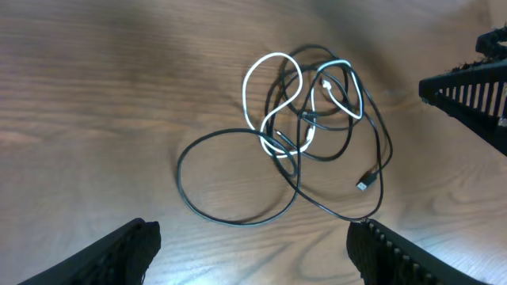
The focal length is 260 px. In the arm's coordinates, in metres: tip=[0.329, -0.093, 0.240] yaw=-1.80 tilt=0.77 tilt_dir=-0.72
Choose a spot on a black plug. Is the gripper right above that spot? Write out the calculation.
Black plug: at (368, 178)
Where the gripper would land: (169, 207)
Offset right in the picture ~ 0.330 m
Offset up in the picture ~ 0.047 m
Picture right, in the arm's axes = (cos(yaw), sin(yaw)) = (cos(-1.80), sin(-1.80)) = (-0.227, -0.974)
Picture up, in the arm's axes = (-sin(yaw), cos(yaw)) = (0.974, -0.227)
Move = offset right * picture right + offset up * picture up = 0.330 * (-0.227, -0.974) + 0.047 * (0.974, -0.227) = (-0.029, -0.332) m
Target = tip + move = (0.329, -0.093) + (-0.029, -0.332) = (0.300, -0.425) m
Length of the move = sqrt((-0.029)**2 + (-0.332)**2) = 0.333 m
Lined up (within 0.02 m)? 0.333 >= 0.02, so no
